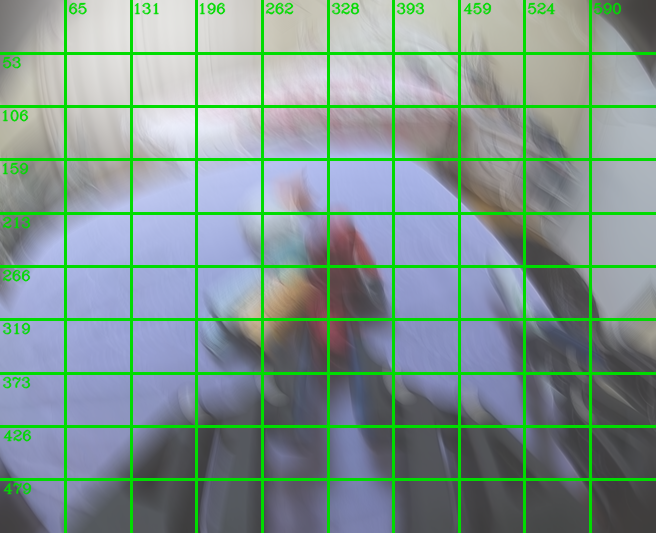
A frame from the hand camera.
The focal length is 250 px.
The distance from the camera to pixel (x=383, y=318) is 14.8 cm.
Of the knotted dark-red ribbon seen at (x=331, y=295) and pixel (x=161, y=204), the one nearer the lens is the knotted dark-red ribbon seen at (x=331, y=295).
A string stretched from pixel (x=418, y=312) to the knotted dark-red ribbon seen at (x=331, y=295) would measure 6.2 cm.
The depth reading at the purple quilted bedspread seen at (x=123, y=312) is 14.2 cm.
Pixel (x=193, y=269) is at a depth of 17.2 cm.
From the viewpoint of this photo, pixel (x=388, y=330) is 14.3 cm away.
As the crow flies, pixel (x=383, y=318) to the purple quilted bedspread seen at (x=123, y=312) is 19.2 cm.
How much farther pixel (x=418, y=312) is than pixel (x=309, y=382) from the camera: 6.5 cm.
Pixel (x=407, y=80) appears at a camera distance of 123.4 cm.
